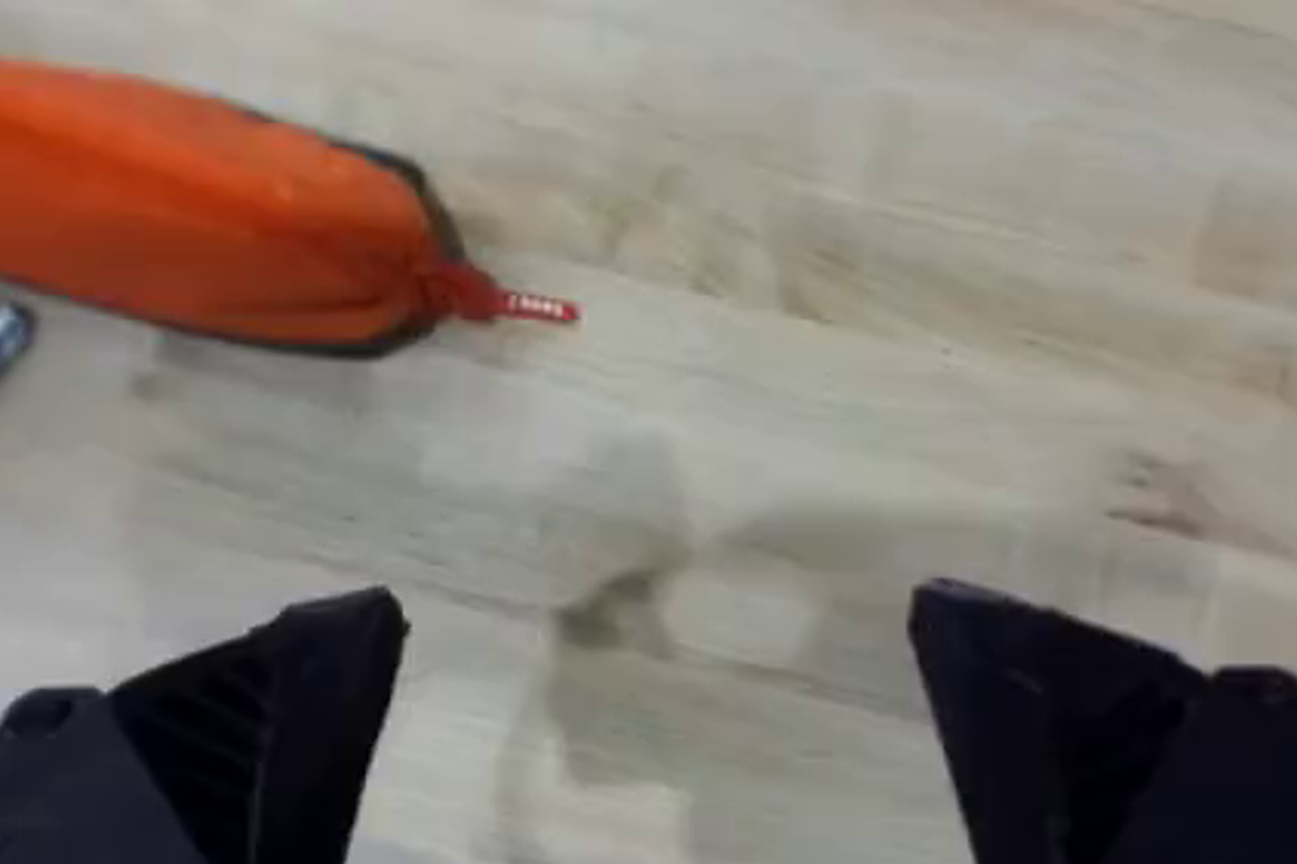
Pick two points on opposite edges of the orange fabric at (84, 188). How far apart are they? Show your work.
Physical size ≈ 7.7 cm
Edges: (57, 291), (115, 77)
Size in pixels = √((115 - 57)² + (291 - 77)²) = 222 px
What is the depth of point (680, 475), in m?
0.420
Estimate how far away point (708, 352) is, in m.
0.422
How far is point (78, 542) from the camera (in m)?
0.426
